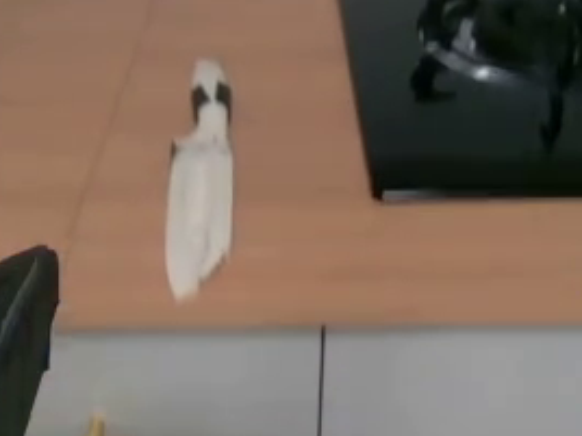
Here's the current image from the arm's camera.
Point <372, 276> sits 0.423 metres from the camera.
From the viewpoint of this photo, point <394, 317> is 0.405 metres away.
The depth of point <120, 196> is 0.482 metres.
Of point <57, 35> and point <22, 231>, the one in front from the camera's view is point <22, 231>.
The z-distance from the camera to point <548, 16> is 0.653 metres.
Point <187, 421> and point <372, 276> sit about 0.170 metres from each other.
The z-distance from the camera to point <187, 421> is 0.480 metres.
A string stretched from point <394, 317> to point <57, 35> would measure 0.449 metres.
